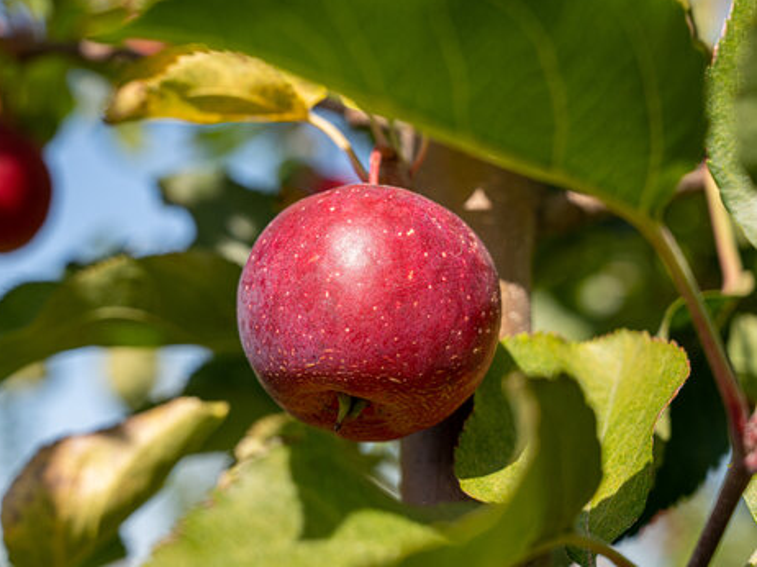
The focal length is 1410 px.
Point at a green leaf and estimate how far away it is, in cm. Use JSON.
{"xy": [108, 313], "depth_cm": 46.6}
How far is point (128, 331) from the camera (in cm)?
48.3
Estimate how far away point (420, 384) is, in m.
0.345
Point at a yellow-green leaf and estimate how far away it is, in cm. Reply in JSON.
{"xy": [615, 403], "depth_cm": 35.5}
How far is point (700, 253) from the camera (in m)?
0.620
